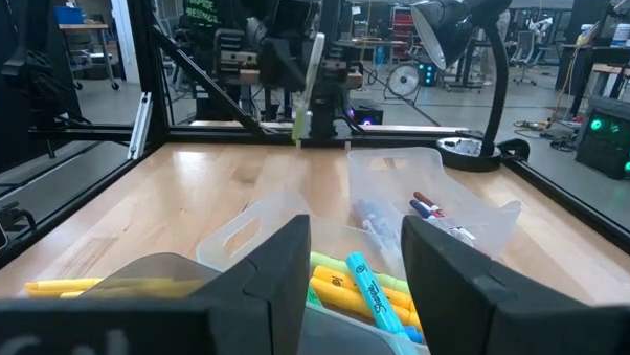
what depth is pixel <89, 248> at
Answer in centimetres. Its depth is about 40.4 centimetres.
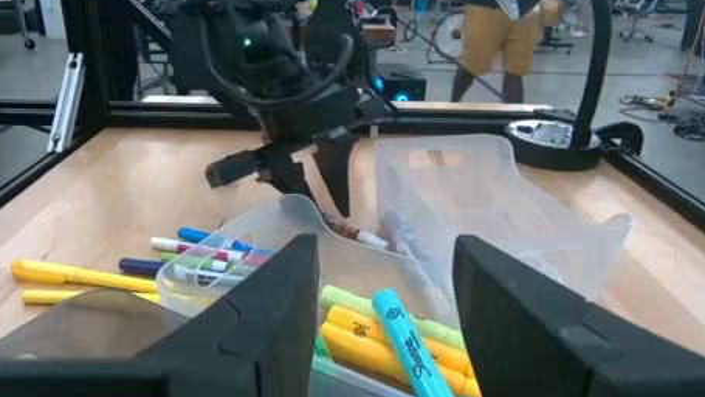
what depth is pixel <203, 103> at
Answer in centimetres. Its depth is about 78.7 centimetres.
